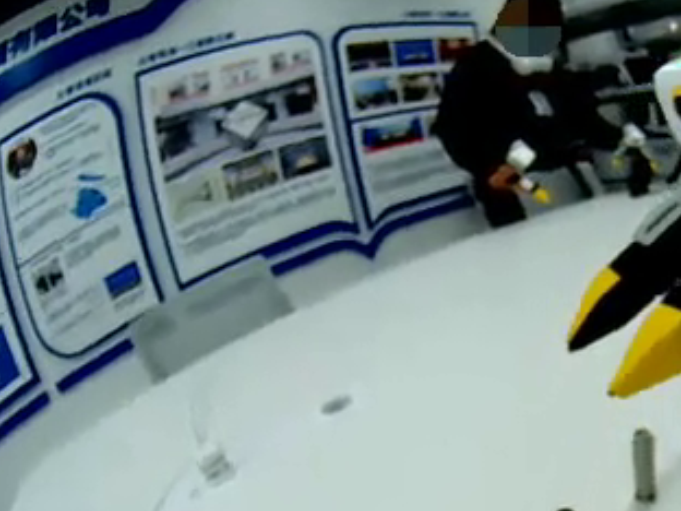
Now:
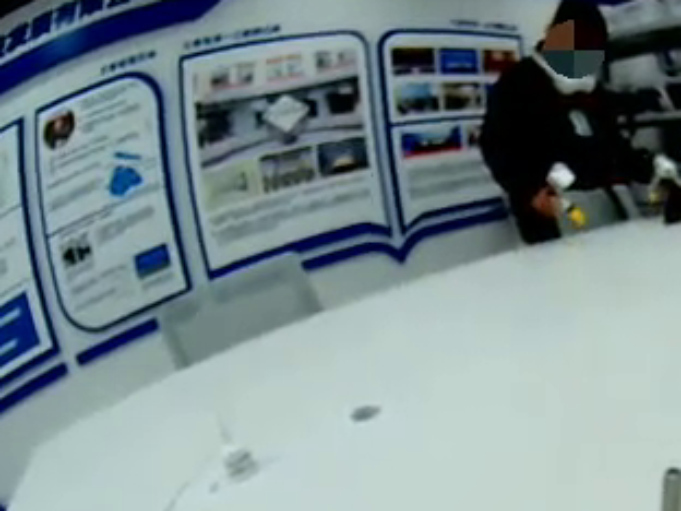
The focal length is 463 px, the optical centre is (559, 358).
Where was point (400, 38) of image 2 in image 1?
[354, 34]
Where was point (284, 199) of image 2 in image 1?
[250, 205]
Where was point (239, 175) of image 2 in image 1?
[202, 186]
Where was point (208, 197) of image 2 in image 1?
[174, 211]
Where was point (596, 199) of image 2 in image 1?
[561, 179]
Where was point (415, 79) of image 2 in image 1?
[372, 74]
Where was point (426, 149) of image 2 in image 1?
[388, 143]
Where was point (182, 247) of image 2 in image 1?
[151, 263]
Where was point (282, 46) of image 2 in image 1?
[237, 53]
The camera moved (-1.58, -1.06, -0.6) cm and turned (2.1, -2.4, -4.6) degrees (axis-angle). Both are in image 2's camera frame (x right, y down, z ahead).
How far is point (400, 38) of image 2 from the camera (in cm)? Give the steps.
In image 1: (354, 34)
Lens distortion: too large to triangulate
Depth by eye ≈ 188.7 cm
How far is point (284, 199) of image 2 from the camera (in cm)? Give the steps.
In image 1: (250, 205)
Lens distortion: too large to triangulate
Depth by eye ≈ 176.7 cm
